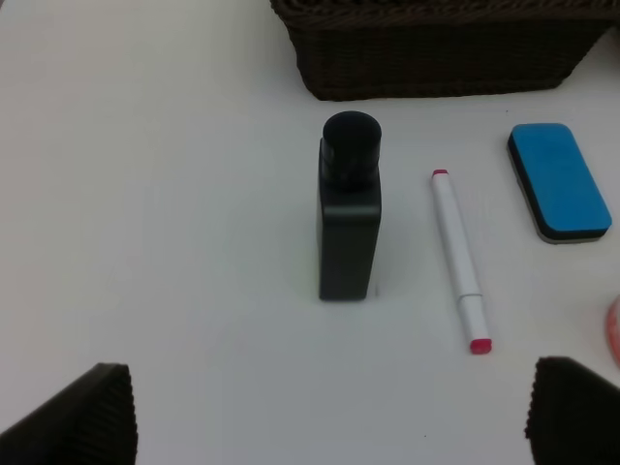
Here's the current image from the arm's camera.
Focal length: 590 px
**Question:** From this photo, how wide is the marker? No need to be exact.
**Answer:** 16 millimetres.

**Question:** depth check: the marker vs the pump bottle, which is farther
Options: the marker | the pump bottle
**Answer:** the marker

